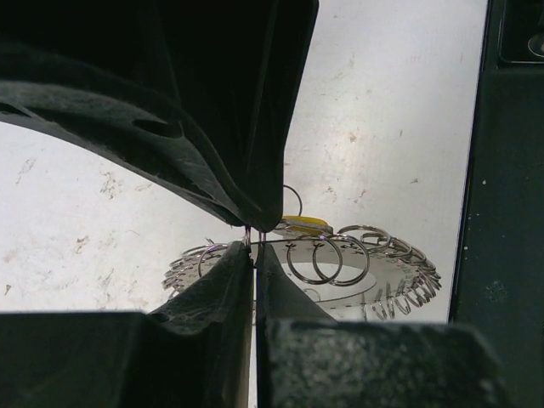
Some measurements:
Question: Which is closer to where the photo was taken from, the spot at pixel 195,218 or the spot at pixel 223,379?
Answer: spot at pixel 223,379

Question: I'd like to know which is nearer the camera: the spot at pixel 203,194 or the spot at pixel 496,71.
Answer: spot at pixel 203,194

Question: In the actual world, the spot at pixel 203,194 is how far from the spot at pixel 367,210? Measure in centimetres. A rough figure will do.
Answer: 23

